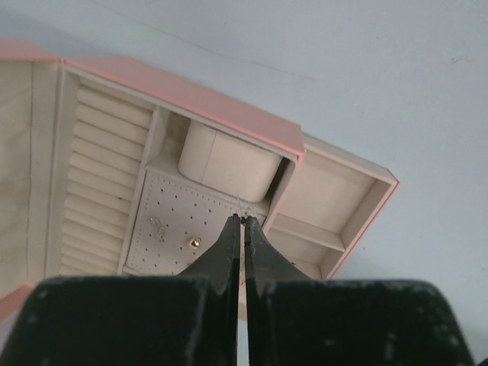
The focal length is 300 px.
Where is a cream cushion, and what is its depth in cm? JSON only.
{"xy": [227, 162], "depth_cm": 20.9}
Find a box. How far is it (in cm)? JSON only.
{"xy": [191, 95], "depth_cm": 22.1}
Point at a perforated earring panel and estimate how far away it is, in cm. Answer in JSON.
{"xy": [171, 210], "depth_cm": 23.5}
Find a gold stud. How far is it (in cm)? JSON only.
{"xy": [195, 242], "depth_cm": 24.4}
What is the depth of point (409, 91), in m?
0.25
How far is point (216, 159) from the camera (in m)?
0.21
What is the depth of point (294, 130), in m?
0.24
